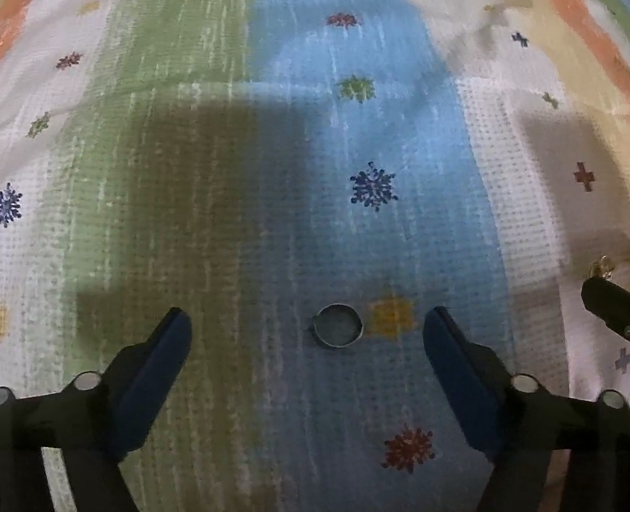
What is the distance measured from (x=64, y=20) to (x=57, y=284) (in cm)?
21.6

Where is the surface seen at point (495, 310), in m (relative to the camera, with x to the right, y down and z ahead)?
(0.082, 0.026, 0.143)

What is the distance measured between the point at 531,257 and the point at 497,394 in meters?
0.107

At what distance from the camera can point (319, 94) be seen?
0.164 meters

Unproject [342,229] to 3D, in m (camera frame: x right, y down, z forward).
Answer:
(0.012, -0.011, 0.147)

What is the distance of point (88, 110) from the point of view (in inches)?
5.85

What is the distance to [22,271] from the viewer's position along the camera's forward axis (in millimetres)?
121

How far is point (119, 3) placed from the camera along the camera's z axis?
0.579 feet

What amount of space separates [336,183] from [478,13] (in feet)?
0.670

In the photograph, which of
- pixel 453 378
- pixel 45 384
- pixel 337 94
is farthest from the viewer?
pixel 337 94

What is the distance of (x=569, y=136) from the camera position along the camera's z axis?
0.561ft

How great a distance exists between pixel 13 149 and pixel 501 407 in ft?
0.809

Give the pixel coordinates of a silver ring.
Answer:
(339, 326)

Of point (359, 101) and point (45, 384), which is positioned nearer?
point (45, 384)

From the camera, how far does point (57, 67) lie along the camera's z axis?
158mm

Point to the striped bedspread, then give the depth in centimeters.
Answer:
(200, 133), 15.2 centimeters

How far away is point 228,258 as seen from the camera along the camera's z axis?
0.139m

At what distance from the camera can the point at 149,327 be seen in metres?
0.126

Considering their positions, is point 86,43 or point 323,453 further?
point 86,43
